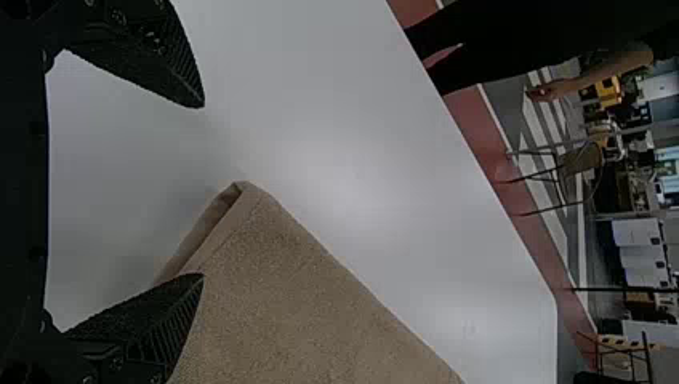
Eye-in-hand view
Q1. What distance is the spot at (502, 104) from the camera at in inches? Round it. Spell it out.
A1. One hundred forty-one inches

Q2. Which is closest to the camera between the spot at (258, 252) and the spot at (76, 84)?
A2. The spot at (76, 84)

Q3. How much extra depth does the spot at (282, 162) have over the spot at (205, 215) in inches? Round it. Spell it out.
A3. Two inches

